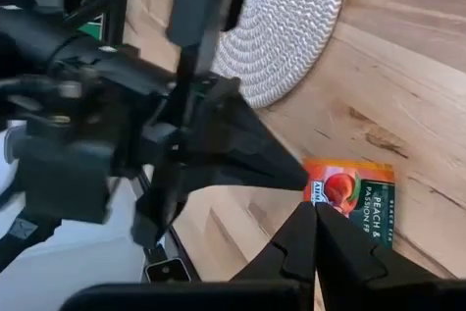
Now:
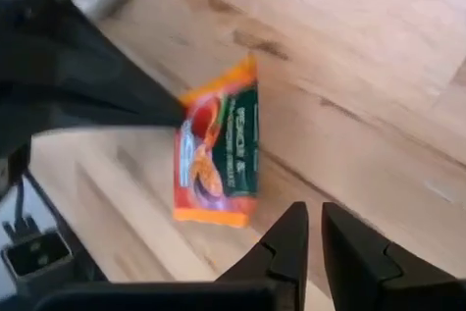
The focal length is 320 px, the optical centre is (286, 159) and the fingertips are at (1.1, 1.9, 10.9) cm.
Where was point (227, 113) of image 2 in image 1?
[362, 193]
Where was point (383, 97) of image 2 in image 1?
out of view
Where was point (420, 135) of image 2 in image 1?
out of view
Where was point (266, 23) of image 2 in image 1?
[392, 132]
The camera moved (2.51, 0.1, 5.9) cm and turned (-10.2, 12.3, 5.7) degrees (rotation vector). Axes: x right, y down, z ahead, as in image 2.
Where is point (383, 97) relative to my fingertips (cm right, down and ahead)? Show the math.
Same point in image 1: out of view, so can't triangulate
Estimated depth ≈ 10.3 cm
Right of the camera = (x - centre x) × depth / focal length = (383 - 286) × 10.3 / 320 = 3.1 cm
Down from the camera = (y - centre y) × depth / focal length = (97 - 159) × 10.3 / 320 = -2.0 cm
From the fingertips = (right, down, depth) - fingertips = (3.1, -2.0, 10.3) - (1.1, 1.9, 10.9) = (2.0, -3.9, -0.6) cm
Between the fingers? no
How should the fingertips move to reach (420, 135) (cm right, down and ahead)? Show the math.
Same point in image 1: out of view, so can't triangulate
Estimated depth ≈ 9.9 cm
Right of the camera = (x - centre x) × depth / focal length = (420 - 286) × 9.9 / 320 = 4.1 cm
Down from the camera = (y - centre y) × depth / focal length = (135 - 159) × 9.9 / 320 = -0.7 cm
From the fingertips = (right, down, depth) - fingertips = (4.1, -0.7, 9.9) - (1.1, 1.9, 10.9) = (3.0, -2.6, -1.0) cm
Between the fingers? no
